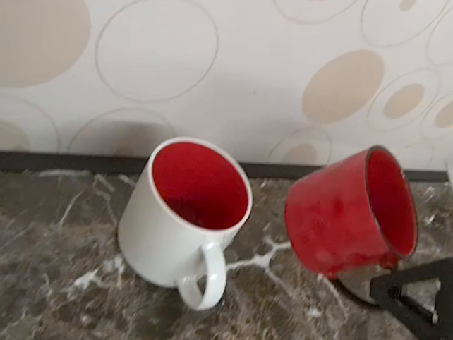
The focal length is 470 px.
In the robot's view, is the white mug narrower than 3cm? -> Nope.
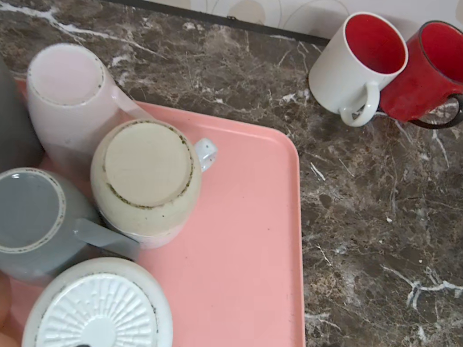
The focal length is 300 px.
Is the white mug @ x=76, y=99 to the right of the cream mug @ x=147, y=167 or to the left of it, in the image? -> left
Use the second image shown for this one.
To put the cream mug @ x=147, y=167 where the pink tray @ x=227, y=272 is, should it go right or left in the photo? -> right
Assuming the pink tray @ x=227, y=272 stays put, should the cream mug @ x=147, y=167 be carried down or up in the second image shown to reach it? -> down
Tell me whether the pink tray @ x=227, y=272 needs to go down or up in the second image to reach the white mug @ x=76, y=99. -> up
